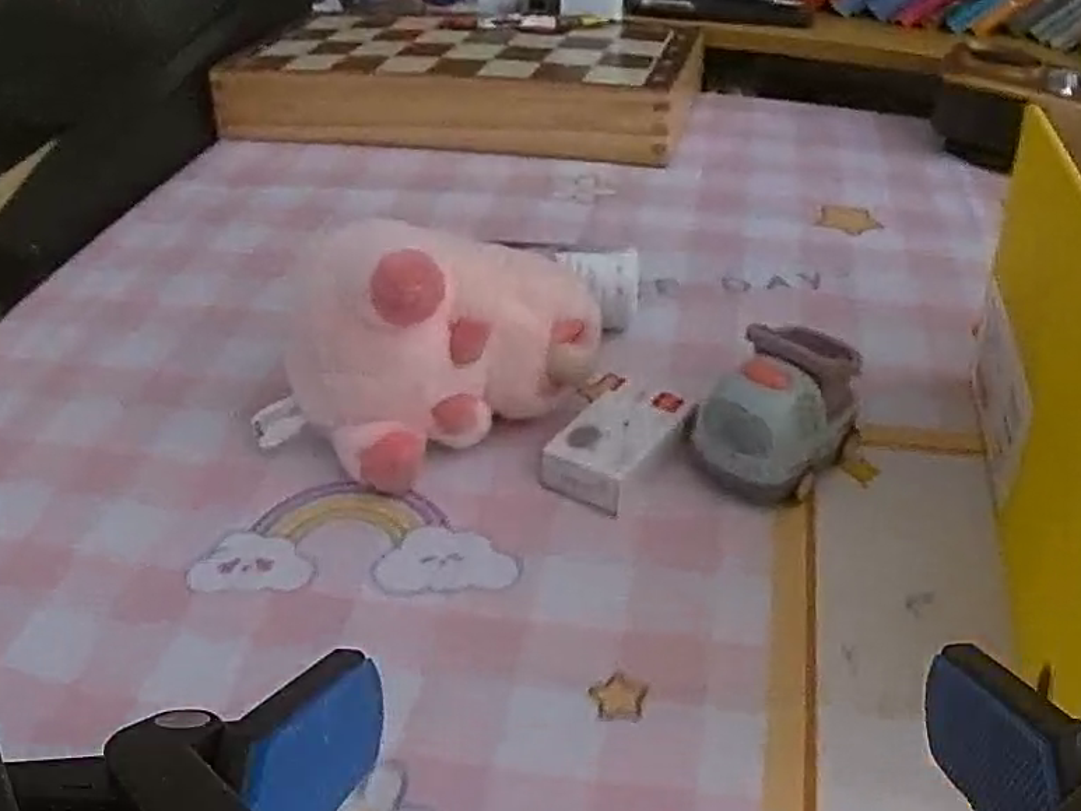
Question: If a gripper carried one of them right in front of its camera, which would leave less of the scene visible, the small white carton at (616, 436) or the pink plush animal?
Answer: the pink plush animal

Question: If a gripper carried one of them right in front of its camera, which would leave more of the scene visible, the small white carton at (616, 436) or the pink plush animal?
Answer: the small white carton

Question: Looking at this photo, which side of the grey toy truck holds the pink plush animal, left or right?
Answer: left

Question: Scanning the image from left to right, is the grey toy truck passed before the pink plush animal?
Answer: no

